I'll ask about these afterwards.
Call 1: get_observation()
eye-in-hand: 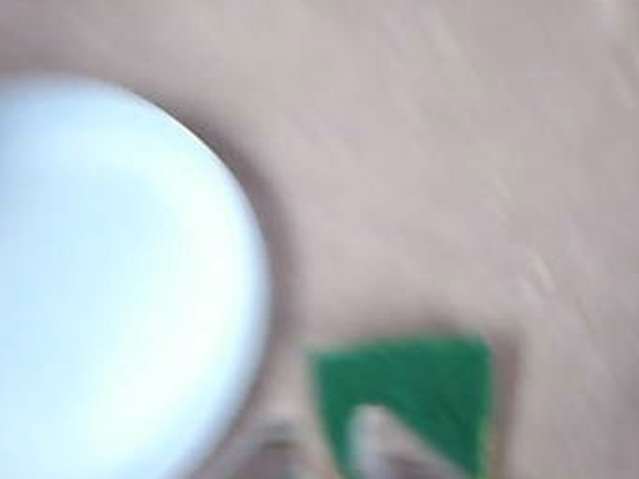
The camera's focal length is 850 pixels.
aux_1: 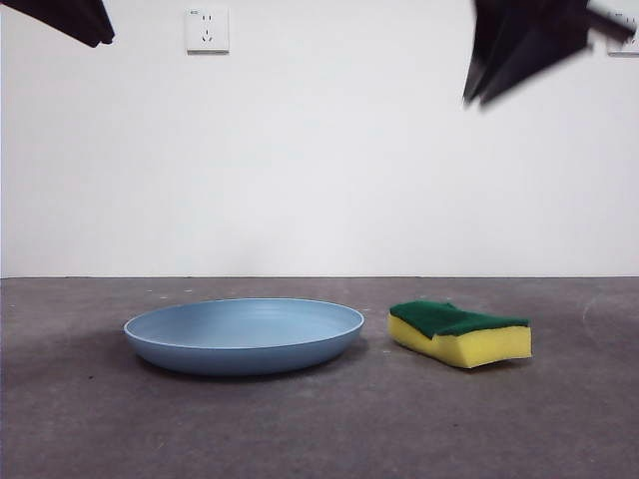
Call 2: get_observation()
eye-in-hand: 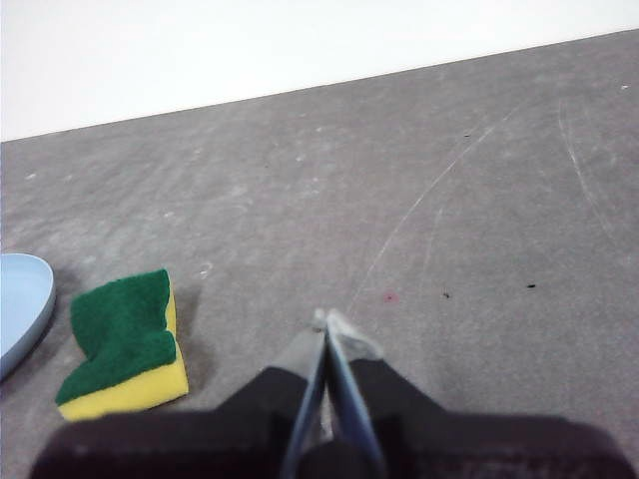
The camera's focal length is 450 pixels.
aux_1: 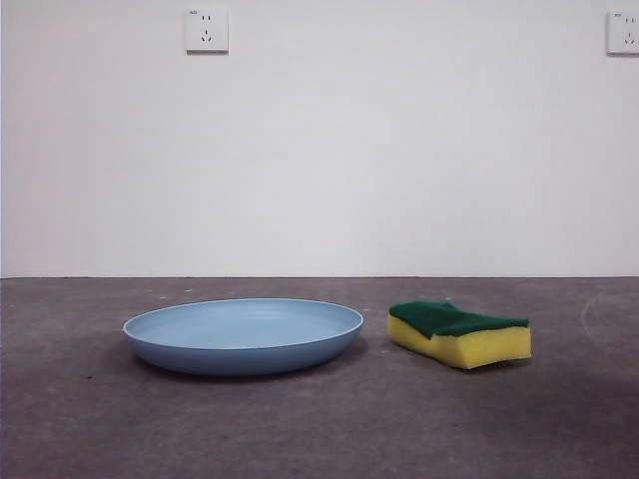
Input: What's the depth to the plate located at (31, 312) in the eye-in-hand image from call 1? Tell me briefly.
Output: Somewhere near 37.4 cm.
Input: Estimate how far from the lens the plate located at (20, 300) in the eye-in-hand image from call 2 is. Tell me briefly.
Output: Somewhere near 37.6 cm.
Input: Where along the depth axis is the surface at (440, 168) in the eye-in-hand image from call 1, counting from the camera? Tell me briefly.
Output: Roughly 37.3 cm.
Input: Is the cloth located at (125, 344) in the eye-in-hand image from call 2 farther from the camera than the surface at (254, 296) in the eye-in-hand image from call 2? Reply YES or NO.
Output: NO
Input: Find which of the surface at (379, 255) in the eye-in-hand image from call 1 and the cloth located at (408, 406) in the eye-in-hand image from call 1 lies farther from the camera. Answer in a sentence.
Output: The surface at (379, 255) in the eye-in-hand image from call 1, it's more distant.
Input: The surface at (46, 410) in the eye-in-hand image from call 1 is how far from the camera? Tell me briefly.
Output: About 35.5 cm from the camera.
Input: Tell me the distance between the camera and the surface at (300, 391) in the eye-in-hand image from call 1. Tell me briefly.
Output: It's about 34.8 cm away.
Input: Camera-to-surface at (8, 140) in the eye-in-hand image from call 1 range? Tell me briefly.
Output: Estimated at 40.1 cm.
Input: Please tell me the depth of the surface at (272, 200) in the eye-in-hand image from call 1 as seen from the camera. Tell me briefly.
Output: Maybe 38.3 cm.
